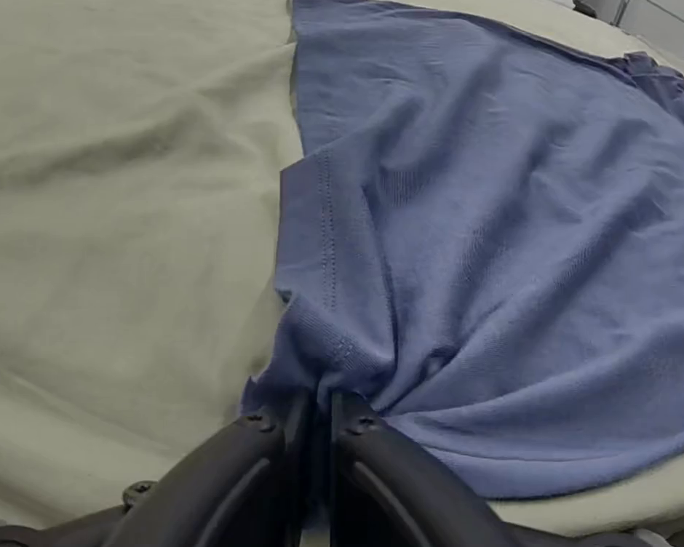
In terms of depth, which comes first from the camera: the spot at 200,430 or the spot at 191,10? spot at 200,430
What's the distance to the spot at 319,68 from the camera position? In m, please. 0.247
Distance of the spot at 400,59 from the lens? In m, please. 0.277
For the log: distance between the spot at 297,270 and the spot at 200,430? In m, please. 0.063
How far is it from the spot at 73,314 over to the spot at 191,10? In m, please. 0.322
